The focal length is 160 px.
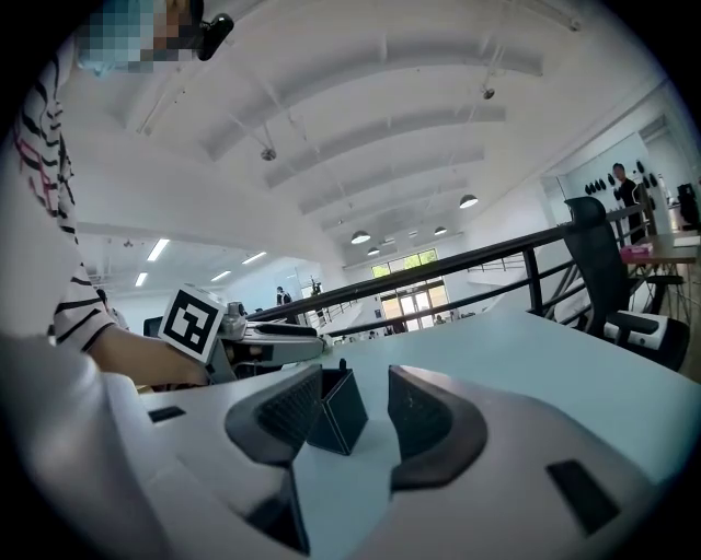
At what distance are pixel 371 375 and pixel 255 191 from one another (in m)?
4.175

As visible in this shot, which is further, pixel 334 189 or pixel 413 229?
pixel 413 229

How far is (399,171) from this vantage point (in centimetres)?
408.4

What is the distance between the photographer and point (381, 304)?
8.222 meters

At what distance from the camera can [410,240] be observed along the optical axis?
6.708 metres

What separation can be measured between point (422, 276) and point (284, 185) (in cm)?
412.0

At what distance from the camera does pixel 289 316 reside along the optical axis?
98.5 centimetres

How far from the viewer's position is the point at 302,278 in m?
5.921

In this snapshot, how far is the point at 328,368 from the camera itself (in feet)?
1.883

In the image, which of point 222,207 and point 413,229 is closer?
point 222,207

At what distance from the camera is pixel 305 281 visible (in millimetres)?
5925

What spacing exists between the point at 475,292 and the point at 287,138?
9.539 metres

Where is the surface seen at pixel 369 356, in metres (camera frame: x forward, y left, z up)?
(0.590, -0.063, -0.279)

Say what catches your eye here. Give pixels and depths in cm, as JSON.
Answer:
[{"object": "holder", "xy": [340, 411], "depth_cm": 21.3}]

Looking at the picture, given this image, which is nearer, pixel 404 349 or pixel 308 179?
pixel 404 349

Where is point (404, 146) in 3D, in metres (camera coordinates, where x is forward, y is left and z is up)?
(3.152, -1.217, 3.207)

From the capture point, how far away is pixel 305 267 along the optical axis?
231.80 inches

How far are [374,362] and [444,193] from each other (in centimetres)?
634.2
